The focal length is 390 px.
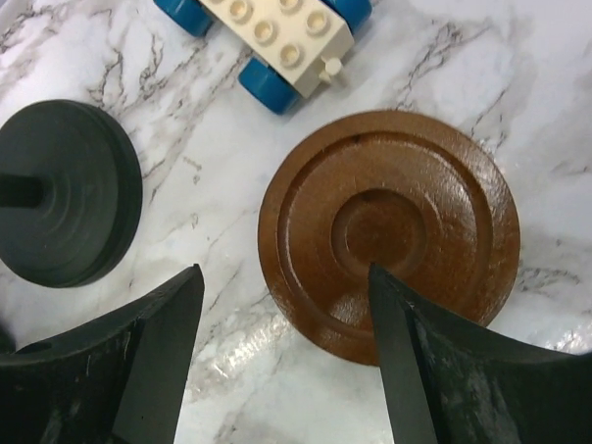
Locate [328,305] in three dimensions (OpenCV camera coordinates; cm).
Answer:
(1.5, 3.7, 17.2)

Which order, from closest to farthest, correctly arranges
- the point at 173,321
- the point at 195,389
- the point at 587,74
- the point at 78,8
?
the point at 173,321
the point at 587,74
the point at 195,389
the point at 78,8

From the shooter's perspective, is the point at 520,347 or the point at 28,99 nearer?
the point at 520,347

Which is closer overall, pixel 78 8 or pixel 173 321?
pixel 173 321

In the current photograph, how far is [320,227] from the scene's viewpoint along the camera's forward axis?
6.81 inches

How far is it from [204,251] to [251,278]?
0.099 ft

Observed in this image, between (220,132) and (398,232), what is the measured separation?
0.339 ft

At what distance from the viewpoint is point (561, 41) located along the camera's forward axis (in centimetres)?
15.1

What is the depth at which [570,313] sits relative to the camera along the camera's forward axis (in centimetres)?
14.9

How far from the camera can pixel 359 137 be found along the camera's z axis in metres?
0.166

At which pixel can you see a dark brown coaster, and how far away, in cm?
(391, 224), 16.5 cm

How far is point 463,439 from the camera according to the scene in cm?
6.6

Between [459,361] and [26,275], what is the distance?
0.795 ft

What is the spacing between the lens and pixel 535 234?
0.153 meters

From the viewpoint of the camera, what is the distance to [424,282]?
6.26 inches

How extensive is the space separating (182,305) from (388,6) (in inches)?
6.08

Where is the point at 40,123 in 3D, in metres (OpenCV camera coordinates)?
(-0.144, -0.056, 0.217)

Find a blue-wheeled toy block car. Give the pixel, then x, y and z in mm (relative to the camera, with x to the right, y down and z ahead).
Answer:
(278, 28), at (-7, -80, 160)

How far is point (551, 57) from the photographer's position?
0.152 metres
